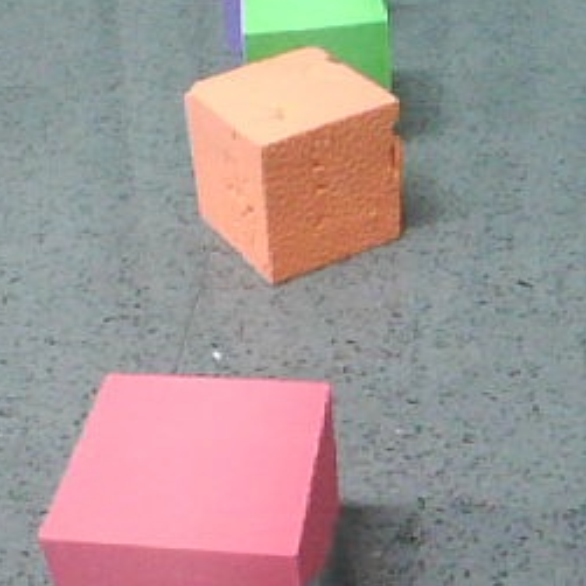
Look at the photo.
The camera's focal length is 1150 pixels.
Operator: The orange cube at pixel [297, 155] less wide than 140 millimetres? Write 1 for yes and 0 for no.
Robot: 1
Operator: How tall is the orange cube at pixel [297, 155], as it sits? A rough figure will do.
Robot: 61 millimetres
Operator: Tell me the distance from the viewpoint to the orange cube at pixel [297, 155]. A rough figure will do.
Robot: 413 millimetres
